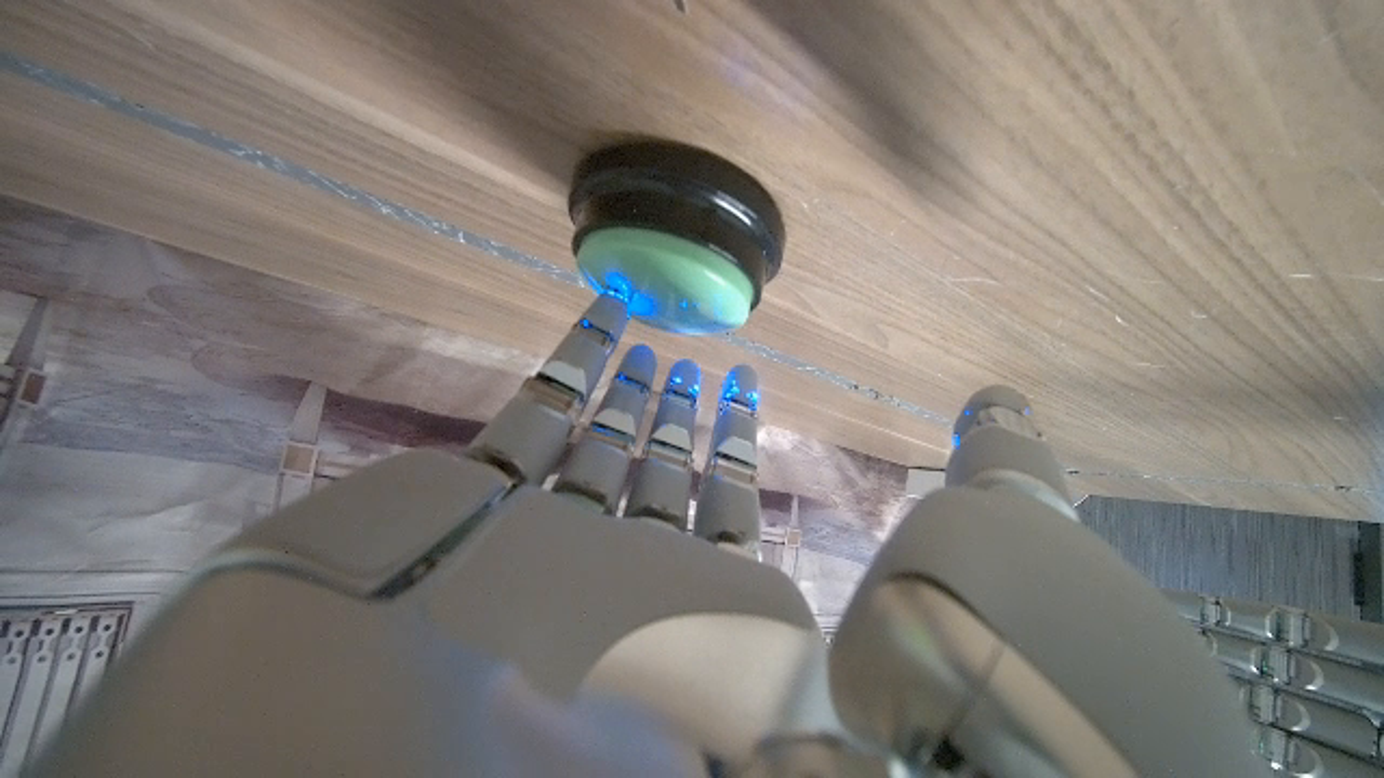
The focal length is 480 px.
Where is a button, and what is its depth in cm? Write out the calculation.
Location: (673, 232)
Opposite edges: (571, 184), (768, 283)
Size in pixels = sqrt((768 - 571)**2 + (283 - 184)**2) = 220 px
Real size ~ 7.3 cm
Depth = focal length * real size / size in pixels = 480 * 7.3 / 220 = 15.9 cm
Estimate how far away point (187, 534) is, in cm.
39.5
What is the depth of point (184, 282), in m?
0.386
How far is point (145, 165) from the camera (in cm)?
24.4
